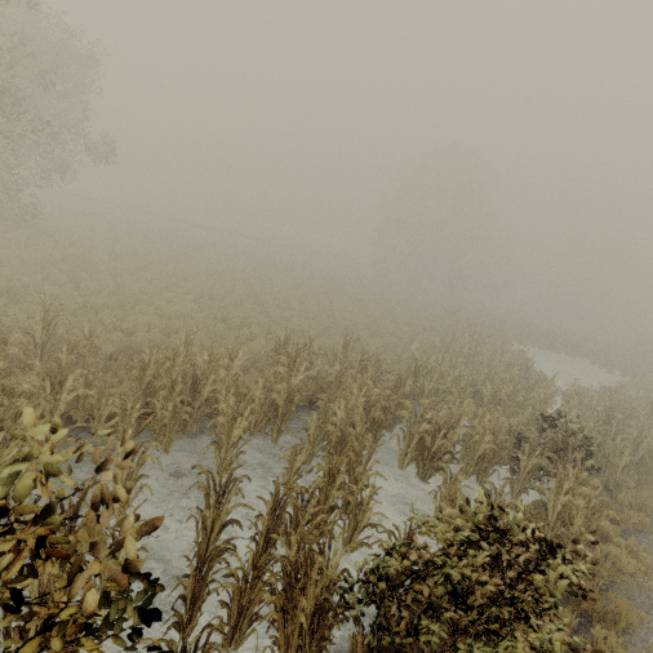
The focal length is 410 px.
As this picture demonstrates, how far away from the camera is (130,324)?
13.0 m

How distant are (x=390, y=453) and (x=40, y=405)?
7846 millimetres

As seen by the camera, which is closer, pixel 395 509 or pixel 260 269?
pixel 395 509

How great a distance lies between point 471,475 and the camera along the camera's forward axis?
10.5 metres

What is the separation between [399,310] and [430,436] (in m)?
21.0

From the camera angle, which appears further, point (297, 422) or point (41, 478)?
point (297, 422)

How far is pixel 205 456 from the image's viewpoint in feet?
28.4

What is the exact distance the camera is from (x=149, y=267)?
20927 mm

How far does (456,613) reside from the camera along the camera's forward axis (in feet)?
13.4

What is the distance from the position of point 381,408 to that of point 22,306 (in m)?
10.4

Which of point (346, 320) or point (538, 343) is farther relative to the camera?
point (538, 343)

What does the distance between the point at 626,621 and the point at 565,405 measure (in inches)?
389

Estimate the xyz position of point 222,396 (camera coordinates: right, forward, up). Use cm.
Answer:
(-227, 909, -151)

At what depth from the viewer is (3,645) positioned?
9.41 ft

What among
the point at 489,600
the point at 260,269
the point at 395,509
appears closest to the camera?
the point at 489,600

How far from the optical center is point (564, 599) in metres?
7.19

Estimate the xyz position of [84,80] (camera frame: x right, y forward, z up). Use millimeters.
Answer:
(-13933, 23355, 14222)

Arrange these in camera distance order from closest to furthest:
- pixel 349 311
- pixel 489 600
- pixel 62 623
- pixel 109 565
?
pixel 109 565, pixel 62 623, pixel 489 600, pixel 349 311

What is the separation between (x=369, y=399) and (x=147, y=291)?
12.1 m

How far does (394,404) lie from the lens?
35.3 feet
